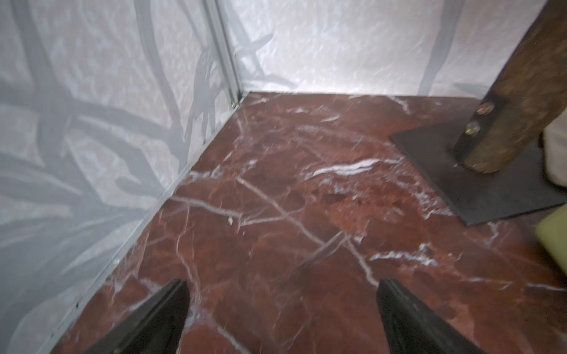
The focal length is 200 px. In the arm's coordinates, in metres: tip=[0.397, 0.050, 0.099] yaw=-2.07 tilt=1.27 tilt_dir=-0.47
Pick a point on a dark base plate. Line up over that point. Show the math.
Dark base plate: at (506, 193)
Where the gripper would land: (294, 328)
Offset right in the picture ≈ 0.226 m
Offset up in the picture ≈ 0.100 m
Picture right, in the arm's axes = (cos(yaw), sin(yaw)) = (cos(-2.07), sin(-2.07)) = (-0.479, -0.878)
Picture up, in the arm's axes = (-sin(yaw), cos(yaw)) = (0.878, -0.479)
Move = offset right × picture right + offset up × picture up = 0.226 × (-0.479, -0.878) + 0.100 × (0.878, -0.479) = (-0.020, -0.246) m
New position = tip + move = (0.397, 0.050) + (-0.020, -0.246) = (0.377, -0.196) m
Length of the move = √((-0.020)² + (-0.246)²) = 0.247 m
Lined up to begin with (within 0.02 m)? 0.247 ≥ 0.02, so no
